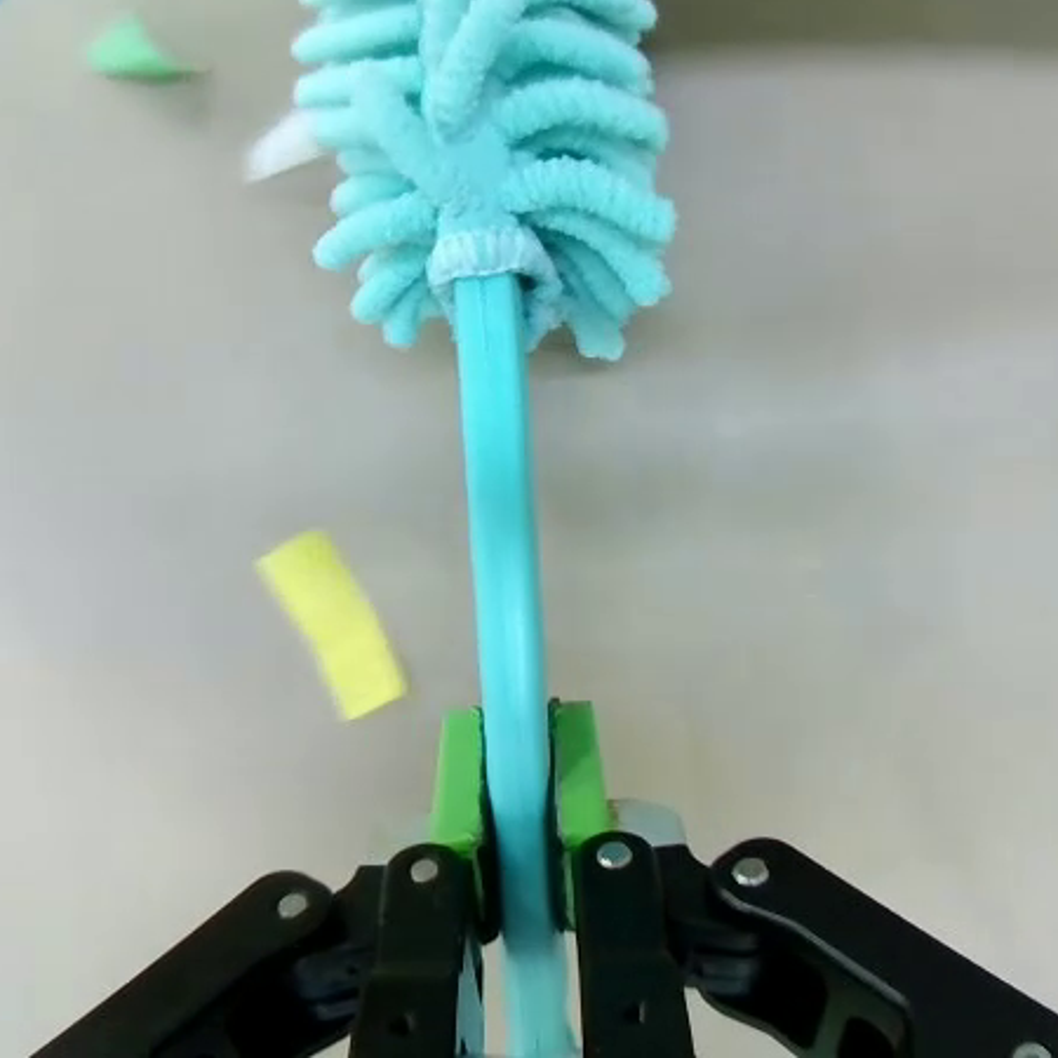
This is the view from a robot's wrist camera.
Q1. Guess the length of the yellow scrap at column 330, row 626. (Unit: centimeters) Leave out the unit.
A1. 5.2

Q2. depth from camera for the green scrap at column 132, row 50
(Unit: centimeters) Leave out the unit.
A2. 24.0

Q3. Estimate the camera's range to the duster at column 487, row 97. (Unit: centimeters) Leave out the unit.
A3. 12.0

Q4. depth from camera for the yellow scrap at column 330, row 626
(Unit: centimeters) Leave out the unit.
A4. 23.0

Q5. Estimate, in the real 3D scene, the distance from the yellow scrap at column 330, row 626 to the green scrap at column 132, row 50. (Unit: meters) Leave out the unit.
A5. 0.197

